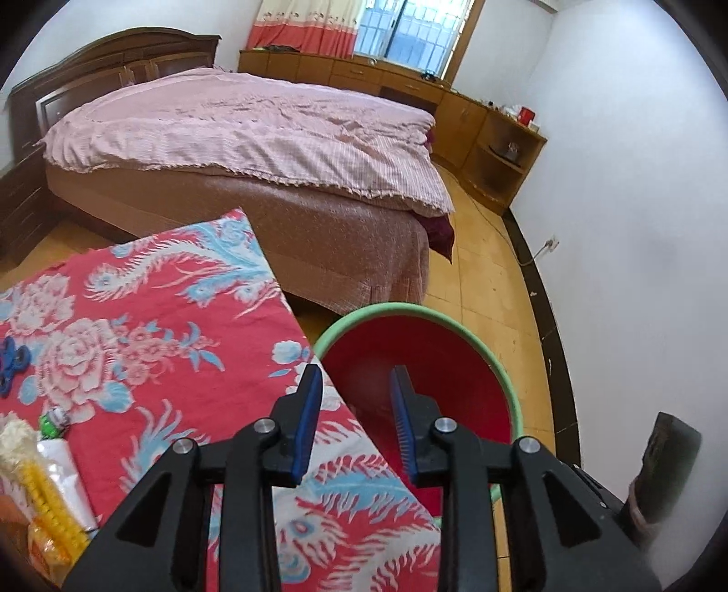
* **the red floral cloth at x=150, y=337 vs the pink cover at x=255, y=132 closest:** the red floral cloth
* **camera range to pixel x=567, y=485:** 1.9 in
* **sensor-to-pixel x=488, y=218 distance:** 77.9 in
* **pixel x=484, y=294 camera range:** 51.1 in
* **depth diff pixel x=548, y=356 - pixel x=556, y=428:** 9.5 in
* **pixel x=406, y=396 z distance from camera:** 3.8 in
* **depth reading for pixel x=201, y=107:** 35.9 in
